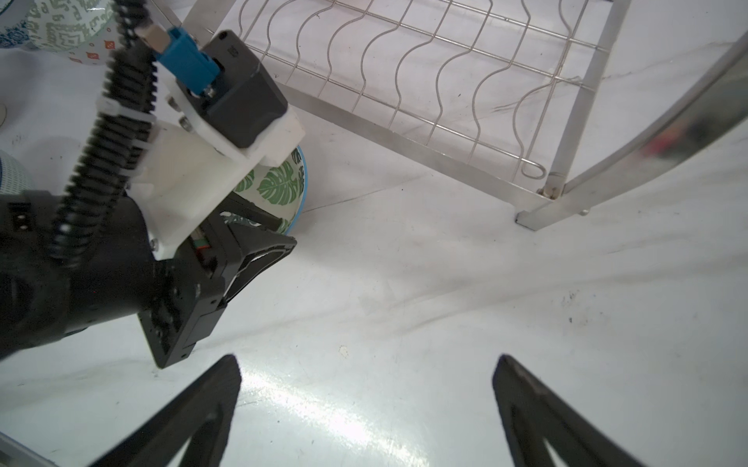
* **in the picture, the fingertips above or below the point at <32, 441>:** above
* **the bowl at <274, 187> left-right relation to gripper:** left
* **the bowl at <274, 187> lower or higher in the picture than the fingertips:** higher
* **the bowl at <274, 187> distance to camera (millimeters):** 273
